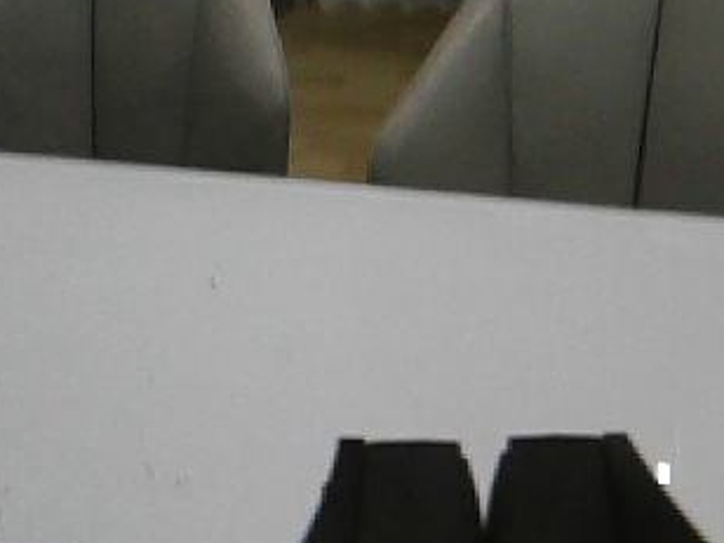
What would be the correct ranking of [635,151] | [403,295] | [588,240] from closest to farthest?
[403,295]
[588,240]
[635,151]

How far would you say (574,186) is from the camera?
1107 mm

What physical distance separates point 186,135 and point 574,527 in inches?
48.05

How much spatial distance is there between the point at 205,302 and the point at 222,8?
51.2 centimetres

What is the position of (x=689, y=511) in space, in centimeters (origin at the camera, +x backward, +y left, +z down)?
(-60.4, -17.2, 12.6)

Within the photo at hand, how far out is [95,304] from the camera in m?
0.802

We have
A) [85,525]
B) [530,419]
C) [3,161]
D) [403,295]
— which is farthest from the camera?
[3,161]

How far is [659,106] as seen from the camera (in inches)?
42.56

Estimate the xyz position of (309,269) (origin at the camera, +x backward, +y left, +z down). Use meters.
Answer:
(-0.836, 0.038, -0.002)

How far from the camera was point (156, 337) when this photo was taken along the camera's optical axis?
2.509 ft

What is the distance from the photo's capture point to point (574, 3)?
1079 mm

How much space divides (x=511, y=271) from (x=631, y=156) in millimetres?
331

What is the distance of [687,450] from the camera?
0.646m

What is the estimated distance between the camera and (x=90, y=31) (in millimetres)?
1315

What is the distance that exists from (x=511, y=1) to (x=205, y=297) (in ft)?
1.513

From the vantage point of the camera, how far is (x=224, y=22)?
47.77 inches

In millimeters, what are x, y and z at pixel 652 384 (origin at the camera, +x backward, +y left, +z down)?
(-704, -178, 70)

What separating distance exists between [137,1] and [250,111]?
20.5 centimetres

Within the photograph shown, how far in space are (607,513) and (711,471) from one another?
553mm

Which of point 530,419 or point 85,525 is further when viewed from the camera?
point 530,419

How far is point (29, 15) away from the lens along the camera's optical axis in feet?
4.271

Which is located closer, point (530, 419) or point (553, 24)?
point (530, 419)
